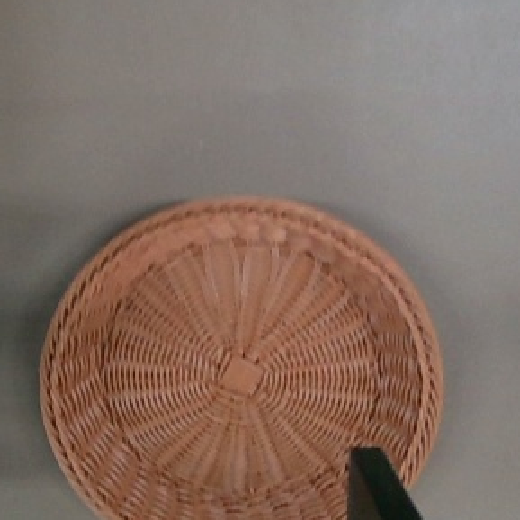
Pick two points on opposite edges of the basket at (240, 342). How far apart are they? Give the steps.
Real size: about 28.8 cm
Opposite edges: (94, 509), (384, 253)
Apparent size = sqrt((384 - 94)^2 + (509 - 253)^2) = 387 px
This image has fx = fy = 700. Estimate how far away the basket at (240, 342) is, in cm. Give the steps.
Distance = focal length * real size / apparent size = 700 * 28.8 / 387 = 52.1 cm
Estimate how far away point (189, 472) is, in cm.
56.4
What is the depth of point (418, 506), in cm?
58.5
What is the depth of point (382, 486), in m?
0.129
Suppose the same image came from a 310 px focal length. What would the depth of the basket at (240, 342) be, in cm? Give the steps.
Distance = focal length * real size / apparent size = 310 * 28.8 / 387 = 23.1 cm
